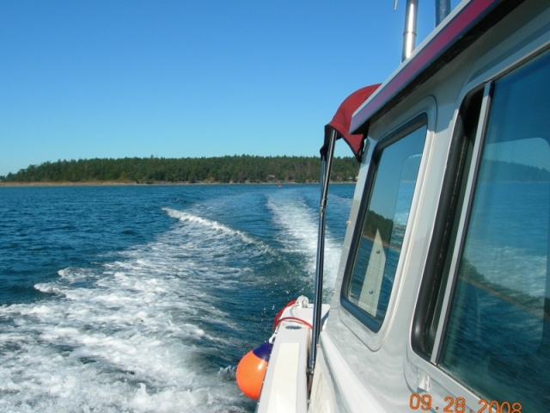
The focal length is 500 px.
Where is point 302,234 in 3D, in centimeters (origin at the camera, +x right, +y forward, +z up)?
(83, 1473, -83)

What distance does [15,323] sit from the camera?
6.58 meters

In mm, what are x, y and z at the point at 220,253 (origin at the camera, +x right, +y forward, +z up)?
(-1380, 12562, -1184)

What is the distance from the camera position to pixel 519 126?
1.12 meters

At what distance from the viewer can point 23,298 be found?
824 cm

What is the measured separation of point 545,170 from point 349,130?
4.81 ft

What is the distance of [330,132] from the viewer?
9.96ft

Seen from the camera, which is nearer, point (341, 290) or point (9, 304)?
point (341, 290)

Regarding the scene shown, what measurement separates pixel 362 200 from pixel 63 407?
331 cm

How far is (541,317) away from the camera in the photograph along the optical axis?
3.51 feet

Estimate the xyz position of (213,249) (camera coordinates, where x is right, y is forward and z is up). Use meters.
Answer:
(-1.65, 13.33, -1.14)

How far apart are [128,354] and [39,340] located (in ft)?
3.99

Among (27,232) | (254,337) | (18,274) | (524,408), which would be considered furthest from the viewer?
(27,232)

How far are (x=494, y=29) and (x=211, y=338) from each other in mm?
5363

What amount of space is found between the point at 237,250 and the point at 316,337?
970cm

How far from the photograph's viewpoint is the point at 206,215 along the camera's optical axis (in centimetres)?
2295

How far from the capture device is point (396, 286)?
160 cm

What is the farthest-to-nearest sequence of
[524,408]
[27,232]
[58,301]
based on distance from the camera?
[27,232], [58,301], [524,408]

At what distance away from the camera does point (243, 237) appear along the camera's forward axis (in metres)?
14.2

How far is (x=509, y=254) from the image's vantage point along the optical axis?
1.15m

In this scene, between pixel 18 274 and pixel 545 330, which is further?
pixel 18 274

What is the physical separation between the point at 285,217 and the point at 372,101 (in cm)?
1805
